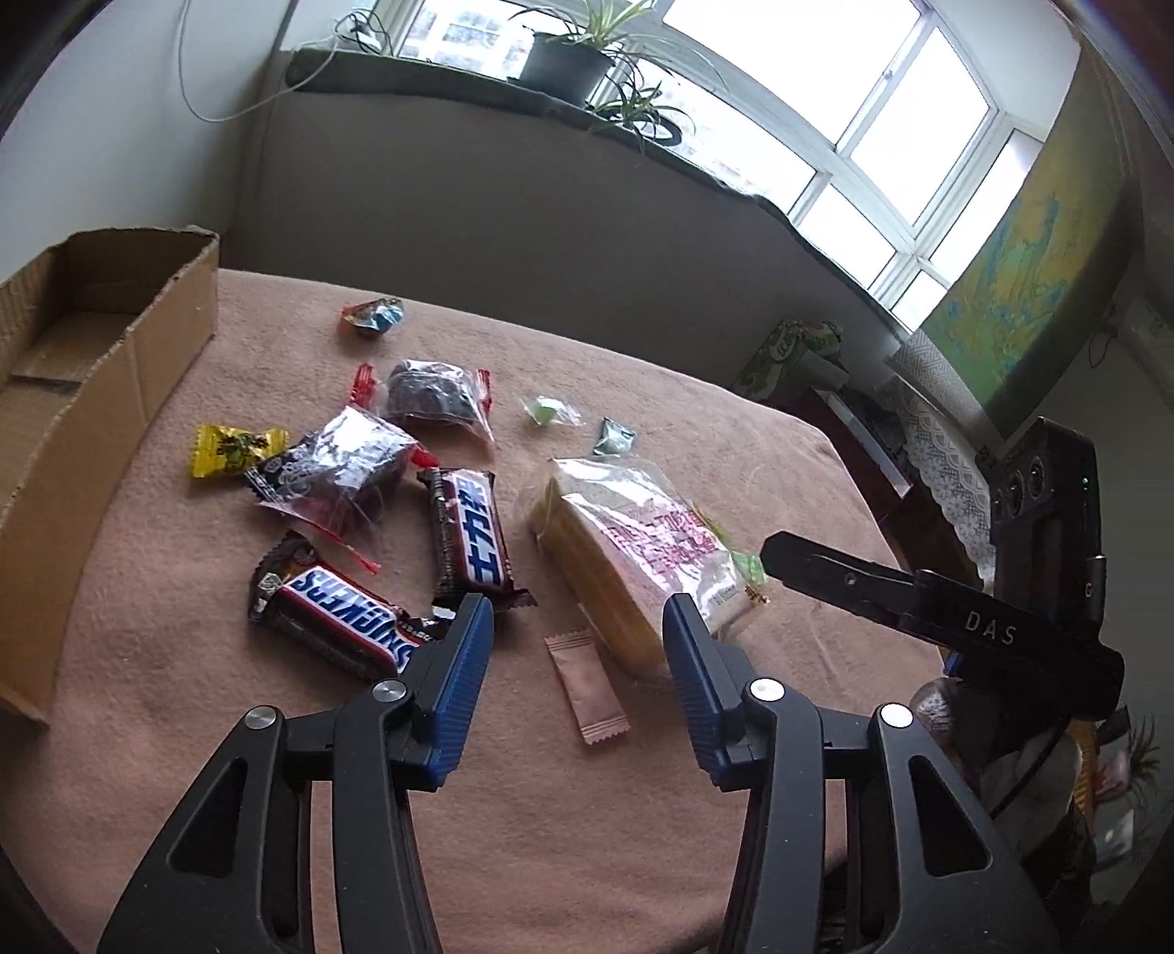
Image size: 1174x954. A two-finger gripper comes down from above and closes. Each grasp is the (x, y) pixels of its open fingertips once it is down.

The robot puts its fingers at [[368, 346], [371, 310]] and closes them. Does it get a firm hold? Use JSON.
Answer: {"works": true}

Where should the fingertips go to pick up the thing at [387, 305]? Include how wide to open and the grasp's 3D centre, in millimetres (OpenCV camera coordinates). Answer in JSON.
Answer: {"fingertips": [[325, 321], [415, 333]], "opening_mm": 63, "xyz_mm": [-137, -105, 260]}

